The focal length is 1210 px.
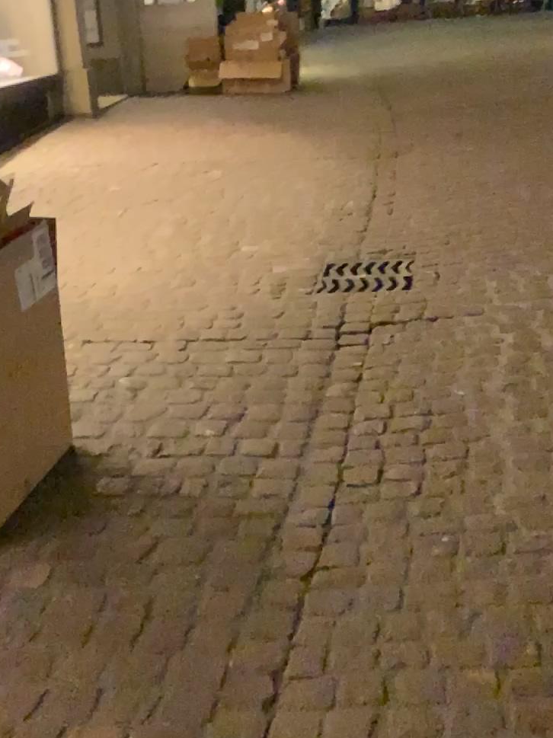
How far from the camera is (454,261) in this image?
15.2ft

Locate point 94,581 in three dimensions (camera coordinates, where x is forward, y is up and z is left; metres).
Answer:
(2.62, -0.45, 0.39)

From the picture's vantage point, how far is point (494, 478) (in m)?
2.89

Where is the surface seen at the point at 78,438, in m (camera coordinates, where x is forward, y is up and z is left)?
(3.33, -0.19, 0.54)

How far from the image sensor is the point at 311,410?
340 cm

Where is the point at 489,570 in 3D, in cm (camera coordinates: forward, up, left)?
(249, -41, -44)

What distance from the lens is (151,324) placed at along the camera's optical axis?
417cm

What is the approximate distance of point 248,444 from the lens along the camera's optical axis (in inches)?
127

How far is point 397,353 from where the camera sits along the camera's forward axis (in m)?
3.75

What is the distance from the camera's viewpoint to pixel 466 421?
3218 millimetres

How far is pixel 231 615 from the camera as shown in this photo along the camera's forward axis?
8.07 feet

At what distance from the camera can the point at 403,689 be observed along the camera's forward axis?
7.07 ft
